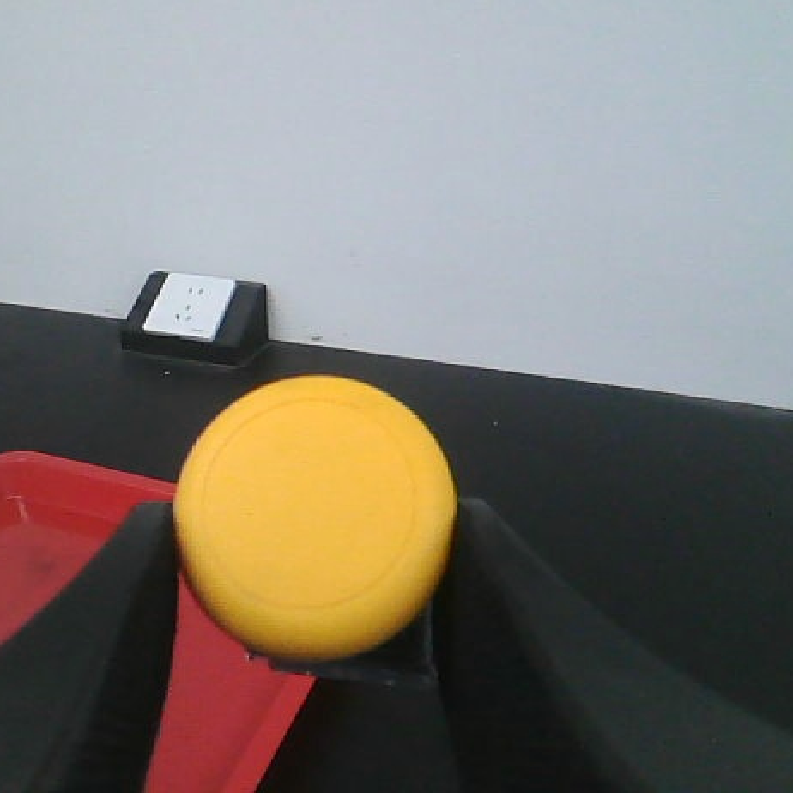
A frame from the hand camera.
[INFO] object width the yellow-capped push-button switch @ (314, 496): 3.6 centimeters
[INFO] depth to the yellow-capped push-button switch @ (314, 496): 11.0 centimeters
